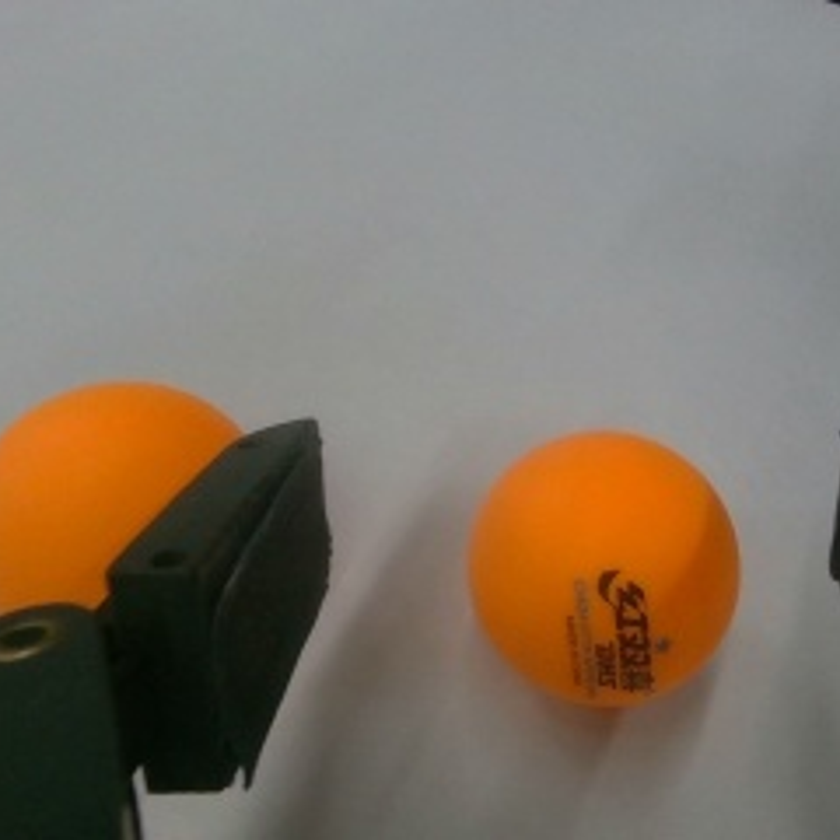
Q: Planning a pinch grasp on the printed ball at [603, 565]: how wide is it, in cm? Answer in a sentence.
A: The width across the printed ball at [603, 565] works out to 3.7 cm.
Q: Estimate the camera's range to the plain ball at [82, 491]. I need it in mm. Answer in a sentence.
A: From the viewpoint of this photo, the plain ball at [82, 491] is 94 mm away.
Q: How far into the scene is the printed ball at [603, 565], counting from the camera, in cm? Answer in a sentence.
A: In this image, the depth of the printed ball at [603, 565] is roughly 9.6 cm.
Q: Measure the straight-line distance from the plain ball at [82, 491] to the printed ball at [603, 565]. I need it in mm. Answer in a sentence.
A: The real-world distance between the plain ball at [82, 491] and the printed ball at [603, 565] is approximately 66 mm.
